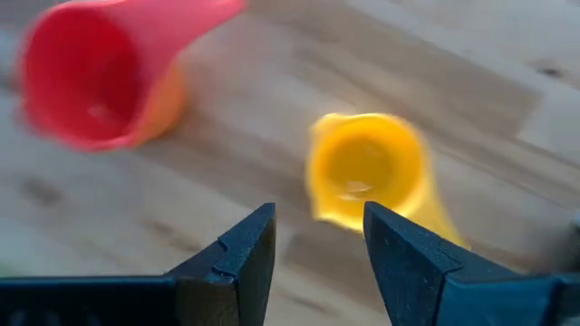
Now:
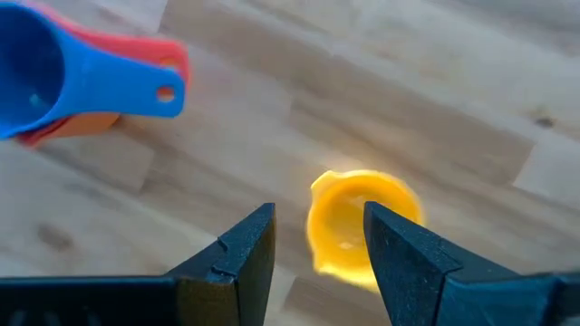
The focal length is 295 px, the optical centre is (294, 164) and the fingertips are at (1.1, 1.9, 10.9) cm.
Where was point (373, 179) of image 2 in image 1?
[377, 121]
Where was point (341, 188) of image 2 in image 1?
[343, 133]
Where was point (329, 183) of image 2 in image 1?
[331, 125]
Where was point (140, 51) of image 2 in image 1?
out of view
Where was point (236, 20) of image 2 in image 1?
out of view
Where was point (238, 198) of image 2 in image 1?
[244, 152]
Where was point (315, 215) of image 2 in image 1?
[317, 159]
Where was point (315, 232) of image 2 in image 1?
[317, 178]
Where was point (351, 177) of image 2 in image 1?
[354, 121]
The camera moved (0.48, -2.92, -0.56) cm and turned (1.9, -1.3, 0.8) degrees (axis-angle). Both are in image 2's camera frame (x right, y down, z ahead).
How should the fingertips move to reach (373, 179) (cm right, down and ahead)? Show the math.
Match in image 1: (377, 121)
Lens distortion: small
With the camera's turn undone = (377, 121) rotated by (-1.9, 1.3, -0.8) degrees = (383, 129)
Shift in y = 129 − 179 = -50 px
Pixels from centre = 129 − 164 = -35 px
Depth = (focal length × move down − pixels from centre × move ahead) / shift = (295 × (-2.92) − (-35) × (-0.56)) / (-50) = (-861.4 − 19.6) / (-50) = -881 / (-50) = 17.6 cm
Right of the camera = (x − centre x) × depth / focal length = (373 − 294) × 17.6 / 295 = 4.7 cm
Down from the camera = (y − centre y) × depth / focal length = (179 − 164) × 17.6 / 295 = 0.9 cm
Offset = (right, down, depth) − fingertips = (4.7, 0.9, 17.6) − (1.1, 1.9, 10.9) = (3.6, -1.0, 6.7) cm
Between the fingers? no
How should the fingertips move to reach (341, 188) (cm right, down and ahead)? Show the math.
Match in image 1: (343, 133)
Lens distortion: small
With the camera's turn undone = (343, 133) rotated by (-1.9, 1.3, -0.8) degrees = (349, 142)
Shift in y = 142 − 188 = -46 px
Pixels from centre = 142 − 164 = -22 px
Depth = (focal length × move down − pixels from centre × move ahead) / shift = (295 × (-2.92) − (-22) × (-0.56)) / (-46) = (-861.4 − 12.32) / (-46) = -873.72 / (-46) = 19.0 cm
Right of the camera = (x − centre x) × depth / focal length = (341 − 294) × 19.0 / 295 = 3.0 cm
Down from the camera = (y − centre y) × depth / focal length = (188 − 164) × 19.0 / 295 = 1.5 cm
Offset = (right, down, depth) − fingertips = (3.0, 1.5, 19.0) − (1.1, 1.9, 10.9) = (1.9, -0.4, 8.1) cm
Between the fingers? no
